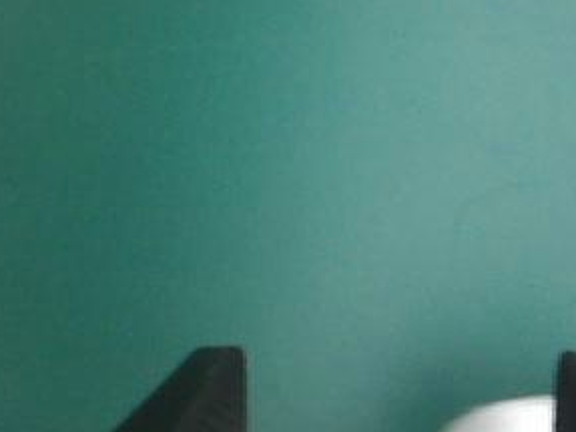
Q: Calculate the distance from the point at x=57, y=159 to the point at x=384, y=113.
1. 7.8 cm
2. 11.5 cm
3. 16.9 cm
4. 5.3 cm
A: 1
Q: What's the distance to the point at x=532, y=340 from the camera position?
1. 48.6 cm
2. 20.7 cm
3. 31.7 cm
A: 2
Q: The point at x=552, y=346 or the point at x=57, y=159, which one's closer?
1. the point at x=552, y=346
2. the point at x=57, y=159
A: 1
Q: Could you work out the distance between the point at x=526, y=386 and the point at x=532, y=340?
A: 1.0 cm
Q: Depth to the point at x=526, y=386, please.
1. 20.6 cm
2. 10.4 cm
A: 1
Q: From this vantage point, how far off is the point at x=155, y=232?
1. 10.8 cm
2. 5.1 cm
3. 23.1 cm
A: 3
